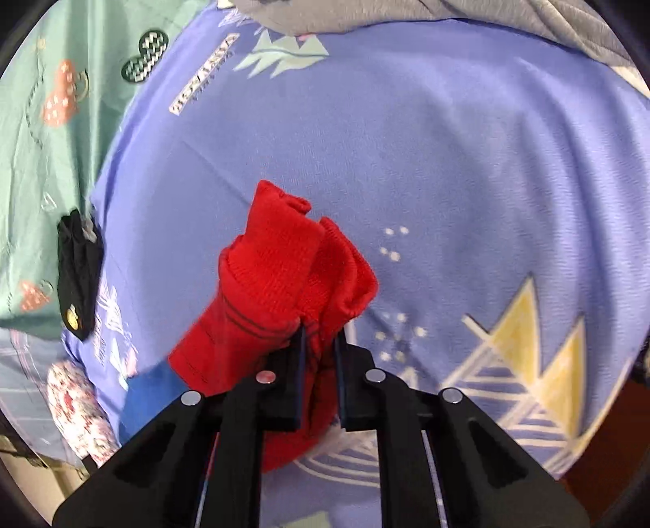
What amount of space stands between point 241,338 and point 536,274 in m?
0.130

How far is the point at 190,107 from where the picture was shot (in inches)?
11.04

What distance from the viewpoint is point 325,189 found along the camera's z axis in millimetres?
154

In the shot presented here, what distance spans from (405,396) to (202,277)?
0.198 meters

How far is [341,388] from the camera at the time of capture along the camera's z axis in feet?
0.257

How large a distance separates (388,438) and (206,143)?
0.999 feet

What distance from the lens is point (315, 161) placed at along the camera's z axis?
163 mm

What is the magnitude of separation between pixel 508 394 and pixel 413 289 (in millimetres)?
71

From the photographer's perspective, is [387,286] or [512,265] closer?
[512,265]

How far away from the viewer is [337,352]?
0.095 m

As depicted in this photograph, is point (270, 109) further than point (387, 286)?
Yes

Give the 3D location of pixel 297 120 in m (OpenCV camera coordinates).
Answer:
(-0.019, -0.119, 0.178)

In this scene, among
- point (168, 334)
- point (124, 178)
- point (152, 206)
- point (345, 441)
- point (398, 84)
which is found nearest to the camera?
point (345, 441)

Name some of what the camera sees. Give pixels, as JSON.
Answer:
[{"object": "black pouch", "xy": [79, 280]}, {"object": "green printed cloth", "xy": [53, 121]}]

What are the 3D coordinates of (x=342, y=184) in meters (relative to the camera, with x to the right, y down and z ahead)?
(0.013, -0.051, 0.149)

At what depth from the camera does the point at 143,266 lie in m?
0.289

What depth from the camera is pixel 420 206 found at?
0.123 m

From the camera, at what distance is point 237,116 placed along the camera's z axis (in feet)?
0.729
